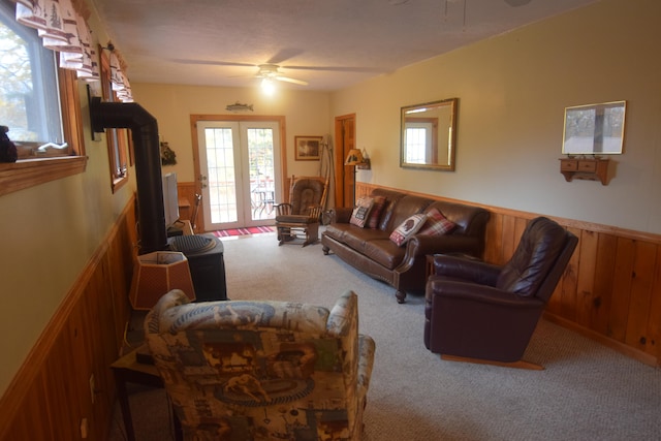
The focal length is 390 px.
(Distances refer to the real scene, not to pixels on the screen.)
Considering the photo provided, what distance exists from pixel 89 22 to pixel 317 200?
4461 mm

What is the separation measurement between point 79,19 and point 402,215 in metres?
3.74

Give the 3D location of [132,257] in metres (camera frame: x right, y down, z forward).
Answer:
(-1.87, 0.35, 3.73)

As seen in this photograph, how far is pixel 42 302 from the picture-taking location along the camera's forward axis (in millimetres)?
1315

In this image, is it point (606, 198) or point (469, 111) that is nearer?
point (606, 198)

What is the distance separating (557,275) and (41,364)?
267cm

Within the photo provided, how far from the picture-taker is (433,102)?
4.73 m

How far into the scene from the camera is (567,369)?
105 inches

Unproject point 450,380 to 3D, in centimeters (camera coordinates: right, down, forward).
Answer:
(78, 103, 255)

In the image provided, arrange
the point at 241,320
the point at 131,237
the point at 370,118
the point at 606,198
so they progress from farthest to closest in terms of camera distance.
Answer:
the point at 370,118 → the point at 131,237 → the point at 606,198 → the point at 241,320

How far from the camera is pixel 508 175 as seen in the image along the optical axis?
3799 mm

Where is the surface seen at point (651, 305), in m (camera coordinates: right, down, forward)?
(2.21, 0.58, 2.72)

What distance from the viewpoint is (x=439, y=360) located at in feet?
9.12

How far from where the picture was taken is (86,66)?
191 centimetres

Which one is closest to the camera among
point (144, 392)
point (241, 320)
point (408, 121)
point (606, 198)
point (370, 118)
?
point (241, 320)

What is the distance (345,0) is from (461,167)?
90.1 inches

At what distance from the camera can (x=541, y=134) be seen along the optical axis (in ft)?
11.2

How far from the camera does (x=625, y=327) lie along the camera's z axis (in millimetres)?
2883

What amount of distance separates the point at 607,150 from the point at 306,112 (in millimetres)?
5591

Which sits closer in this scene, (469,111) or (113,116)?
(113,116)

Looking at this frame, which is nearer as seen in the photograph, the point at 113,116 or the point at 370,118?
the point at 113,116

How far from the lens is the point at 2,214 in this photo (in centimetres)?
106

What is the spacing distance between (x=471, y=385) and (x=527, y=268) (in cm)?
85
